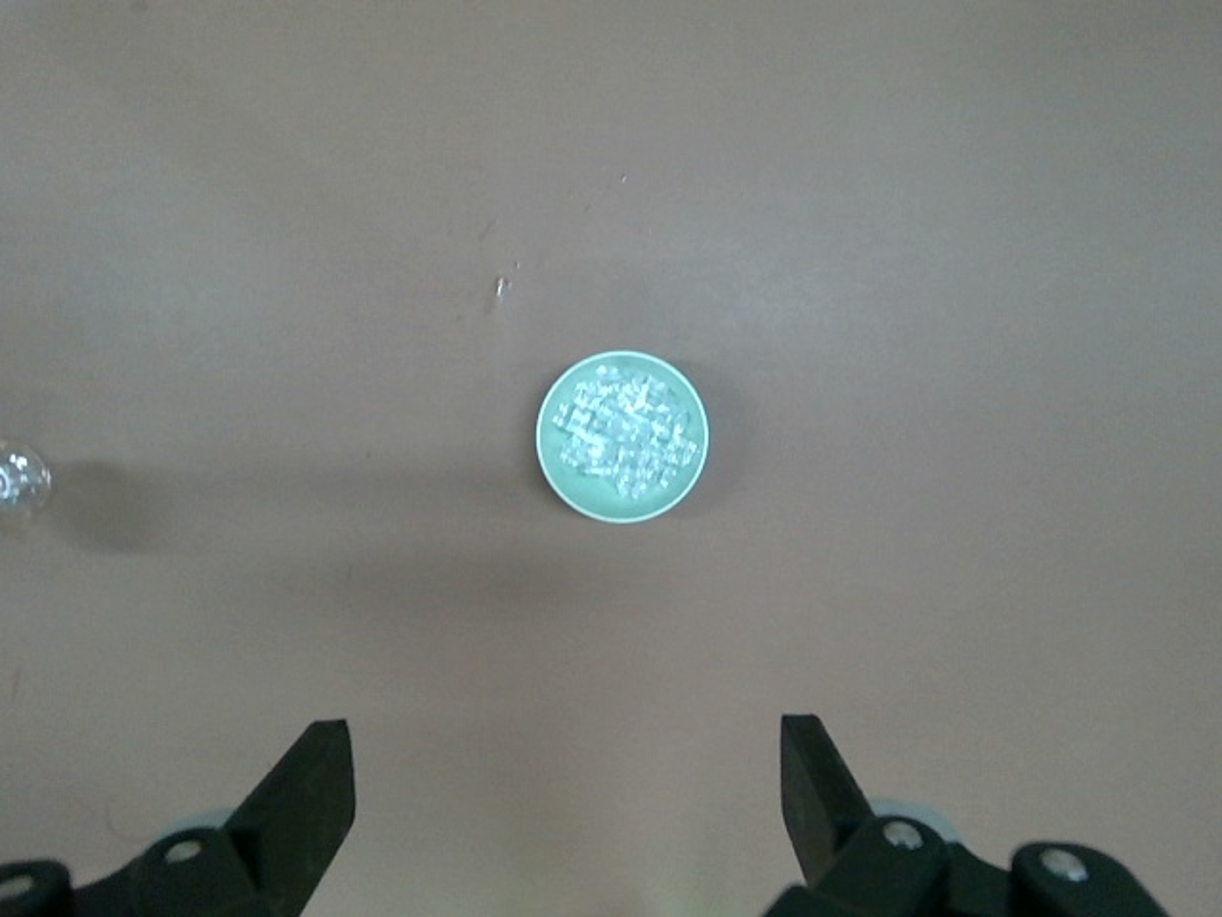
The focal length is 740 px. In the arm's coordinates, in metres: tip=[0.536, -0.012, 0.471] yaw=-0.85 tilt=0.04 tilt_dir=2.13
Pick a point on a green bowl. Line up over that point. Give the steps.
Green bowl: pixel (596, 497)
Where the gripper would land: (617, 473)
Error right in the picture: about -0.016 m
Error up in the picture: about -0.019 m
Picture right, in the arm's axes = (cos(yaw), sin(yaw)) = (cos(-0.85), sin(-0.85)) = (0.660, -0.751)
Picture up, in the arm's axes = (-sin(yaw), cos(yaw)) = (0.751, 0.660)
Move = error right * picture right + error up * picture up = -0.016 * (0.660, -0.751) + (-0.019) * (0.751, 0.660) = (-0.025, -0.001) m
Goal = tip + move = (0.536, -0.012) + (-0.025, -0.001) = (0.511, -0.013) m
Distance to move = sqrt((-0.025)^2 + (-0.001)^2) = 0.025 m
Already lined up (within 0.02 m)? 0.025 >= 0.02, so no
